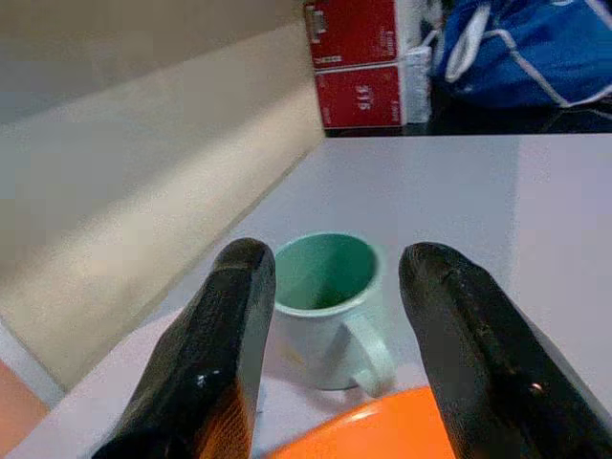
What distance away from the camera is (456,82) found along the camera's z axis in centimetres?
62.8

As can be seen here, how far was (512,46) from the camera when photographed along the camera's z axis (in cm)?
57.5

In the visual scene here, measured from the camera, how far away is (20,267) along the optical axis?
0.303 metres

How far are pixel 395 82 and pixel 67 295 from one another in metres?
0.540

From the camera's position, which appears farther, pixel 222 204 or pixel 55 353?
pixel 222 204

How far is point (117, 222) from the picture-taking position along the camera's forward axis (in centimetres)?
37.3

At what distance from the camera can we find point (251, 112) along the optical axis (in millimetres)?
536

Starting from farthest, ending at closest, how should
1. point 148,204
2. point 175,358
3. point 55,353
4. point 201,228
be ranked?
1. point 201,228
2. point 148,204
3. point 55,353
4. point 175,358

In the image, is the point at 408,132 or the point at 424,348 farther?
the point at 408,132

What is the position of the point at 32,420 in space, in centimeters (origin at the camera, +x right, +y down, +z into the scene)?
(-23.4, 16.6, 33.3)

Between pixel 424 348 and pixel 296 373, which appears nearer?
pixel 424 348

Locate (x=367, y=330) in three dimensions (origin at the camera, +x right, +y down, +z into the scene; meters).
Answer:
(0.034, 0.058, 0.217)

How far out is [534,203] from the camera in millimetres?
396

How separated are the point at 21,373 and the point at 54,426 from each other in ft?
0.199

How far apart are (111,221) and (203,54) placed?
220 millimetres

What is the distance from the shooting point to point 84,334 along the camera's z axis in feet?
1.157

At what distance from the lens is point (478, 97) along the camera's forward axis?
0.632 metres

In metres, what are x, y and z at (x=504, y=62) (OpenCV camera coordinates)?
(0.300, -0.248, 0.587)

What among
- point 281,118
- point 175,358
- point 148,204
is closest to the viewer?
point 175,358

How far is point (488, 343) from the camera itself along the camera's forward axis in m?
0.061

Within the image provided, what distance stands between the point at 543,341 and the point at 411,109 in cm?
63.4

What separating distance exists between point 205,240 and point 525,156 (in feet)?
1.339

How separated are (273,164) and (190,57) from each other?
20.3 centimetres
